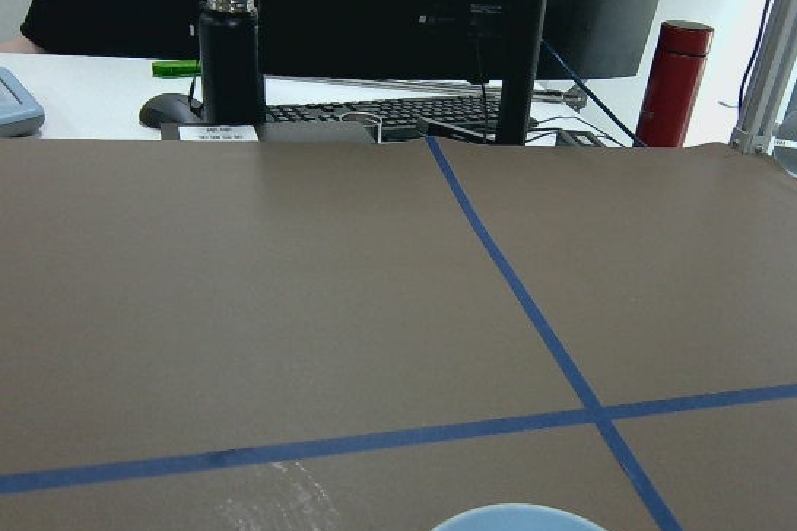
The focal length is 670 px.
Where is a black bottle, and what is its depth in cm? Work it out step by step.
Position in the image: (228, 24)
Edges: (201, 49), (257, 46)
Apparent size = sqrt((257 - 201)^2 + (49 - 46)^2) = 56 px
Real size: about 6.0 cm
Depth = focal length * real size / apparent size = 670 * 6.0 / 56 = 71.8 cm
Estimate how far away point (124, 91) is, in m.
1.00
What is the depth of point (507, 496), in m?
0.32
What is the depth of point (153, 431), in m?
0.32
